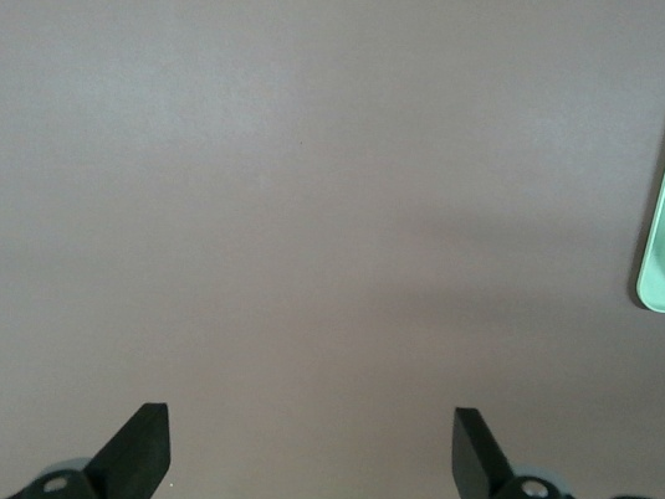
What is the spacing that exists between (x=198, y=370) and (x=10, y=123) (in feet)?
1.22

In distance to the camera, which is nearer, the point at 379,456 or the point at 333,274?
the point at 333,274

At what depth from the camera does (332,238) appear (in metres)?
0.59

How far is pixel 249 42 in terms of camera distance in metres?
0.55

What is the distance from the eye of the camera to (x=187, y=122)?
0.56 m

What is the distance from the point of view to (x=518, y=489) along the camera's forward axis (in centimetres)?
10.4

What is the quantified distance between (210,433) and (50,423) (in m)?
0.21

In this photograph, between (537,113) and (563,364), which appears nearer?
(537,113)

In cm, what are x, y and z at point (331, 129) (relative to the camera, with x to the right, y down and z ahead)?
(-0.1, -14.0, 56.3)

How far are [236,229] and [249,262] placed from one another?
44 millimetres

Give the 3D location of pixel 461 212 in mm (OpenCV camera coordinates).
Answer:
(156, -44, 579)

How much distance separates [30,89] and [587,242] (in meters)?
0.69

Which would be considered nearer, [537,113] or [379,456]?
[537,113]

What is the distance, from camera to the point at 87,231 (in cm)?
59.1

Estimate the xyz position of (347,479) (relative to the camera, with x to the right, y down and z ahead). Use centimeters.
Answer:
(2.0, 31.5, 65.1)

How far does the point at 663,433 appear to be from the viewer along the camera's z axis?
632 millimetres

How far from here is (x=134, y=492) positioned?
0.416 ft

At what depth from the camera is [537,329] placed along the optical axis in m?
0.61

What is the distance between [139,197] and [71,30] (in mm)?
199

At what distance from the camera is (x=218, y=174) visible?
57.5 cm

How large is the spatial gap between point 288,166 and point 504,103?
10.27 inches
